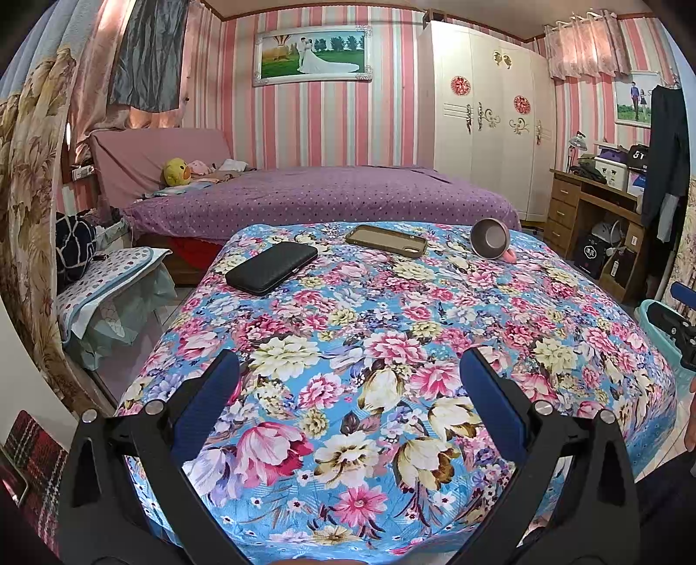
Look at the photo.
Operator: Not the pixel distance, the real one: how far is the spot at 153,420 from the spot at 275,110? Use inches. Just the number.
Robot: 124.9
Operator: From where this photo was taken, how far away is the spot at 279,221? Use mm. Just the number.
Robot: 1098
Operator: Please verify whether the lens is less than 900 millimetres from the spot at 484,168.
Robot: nope
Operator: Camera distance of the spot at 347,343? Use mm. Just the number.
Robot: 266
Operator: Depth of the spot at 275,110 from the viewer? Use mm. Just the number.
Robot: 2495
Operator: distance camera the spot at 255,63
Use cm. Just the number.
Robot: 219.1
